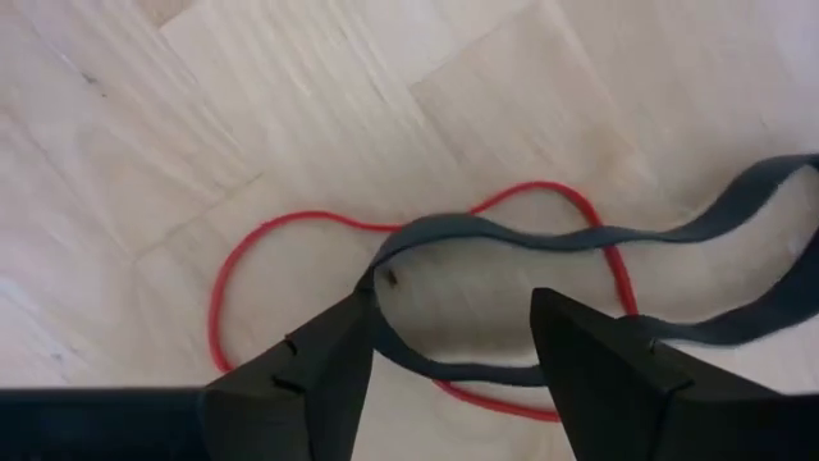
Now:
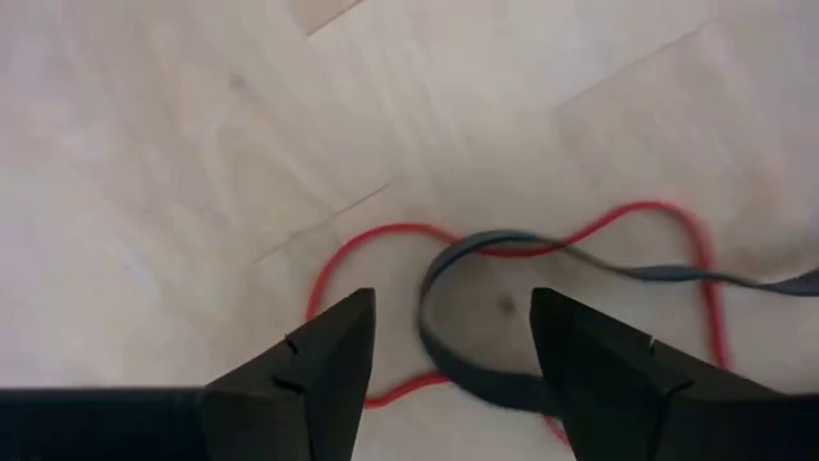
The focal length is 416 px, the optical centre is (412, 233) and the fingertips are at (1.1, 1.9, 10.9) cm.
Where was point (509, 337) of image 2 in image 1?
[398, 306]
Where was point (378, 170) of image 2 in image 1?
[250, 161]
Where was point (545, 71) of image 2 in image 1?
[400, 49]
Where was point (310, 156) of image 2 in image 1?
[178, 152]
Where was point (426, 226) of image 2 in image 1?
[325, 213]
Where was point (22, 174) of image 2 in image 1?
out of view
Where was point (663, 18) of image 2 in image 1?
out of view
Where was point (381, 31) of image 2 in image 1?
[235, 18]
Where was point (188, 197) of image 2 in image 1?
[52, 203]
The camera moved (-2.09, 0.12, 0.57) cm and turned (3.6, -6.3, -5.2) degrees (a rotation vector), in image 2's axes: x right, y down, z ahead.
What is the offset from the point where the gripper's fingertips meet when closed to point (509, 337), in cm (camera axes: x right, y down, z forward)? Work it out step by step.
In image 1: (398, 306)
Lens distortion: small
Without the rotation = (398, 306) rotated by (-3.6, 6.3, 5.2) degrees = (436, 334)
Parallax in x = 436 - 509 = -73 px
Pixels from centre = 436 - 412 = 24 px
Depth = (focal length * move right - pixels from centre * move ahead) / parallax = (416 * (-2.09) - 24 * 0.57) / (-73) = (-869.44 - 13.68) / (-73) = -883.12 / (-73) = 12.1 cm
Right of the camera = (x - centre x) * depth / focal length = (509 - 412) * 12.1 / 416 = 2.8 cm
Down from the camera = (y - centre y) * depth / focal length = (337 - 233) * 12.1 / 416 = 3.0 cm
Offset = (right, down, depth) - fingertips = (2.8, 3.0, 12.1) - (1.1, 1.9, 10.9) = (1.7, 1.1, 1.2) cm
Between the fingers? maybe
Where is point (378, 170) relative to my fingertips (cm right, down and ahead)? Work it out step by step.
In image 1: (250, 161)
Lens distortion: small
Without the rotation = (250, 161) rotated by (-3.6, 6.3, 5.2) degrees = (308, 178)
Parallax in x = 308 - 378 = -70 px
Pixels from centre = 308 - 412 = -104 px
Depth = (focal length * move right - pixels from centre * move ahead) / parallax = (416 * (-2.09) - (-104) * 0.57) / (-70) = (-869.44 - (-59.28)) / (-70) = -810.16 / (-70) = 11.6 cm
Right of the camera = (x - centre x) * depth / focal length = (378 - 412) * 11.6 / 416 = -0.9 cm
Down from the camera = (y - centre y) * depth / focal length = (170 - 233) * 11.6 / 416 = -1.8 cm
Offset = (right, down, depth) - fingertips = (-0.9, -1.8, 11.6) - (1.1, 1.9, 10.9) = (-2.0, -3.7, 0.7) cm
Between the fingers? no
